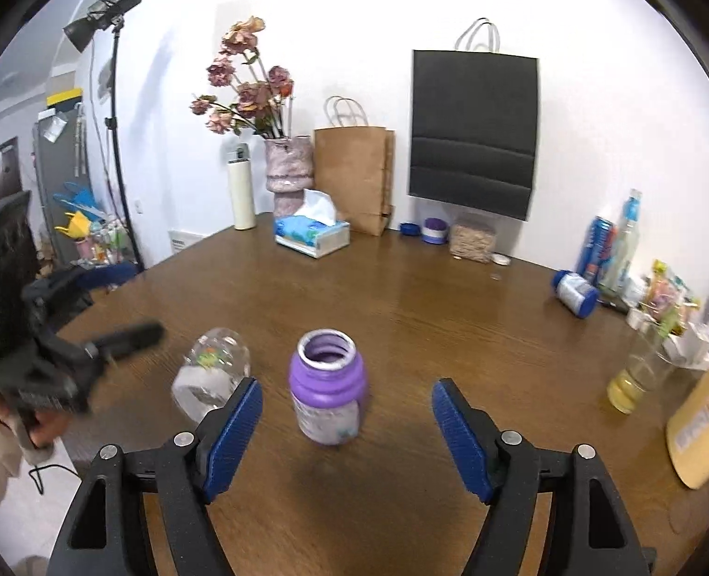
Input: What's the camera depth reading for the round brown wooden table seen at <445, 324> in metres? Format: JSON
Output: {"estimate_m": 0.396}
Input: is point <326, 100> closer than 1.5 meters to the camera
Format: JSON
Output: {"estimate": true}
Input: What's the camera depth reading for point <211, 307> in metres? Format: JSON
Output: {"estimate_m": 0.418}
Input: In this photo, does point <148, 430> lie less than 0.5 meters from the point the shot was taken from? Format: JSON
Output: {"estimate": true}
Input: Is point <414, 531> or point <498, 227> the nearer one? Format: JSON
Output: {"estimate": "point <414, 531>"}
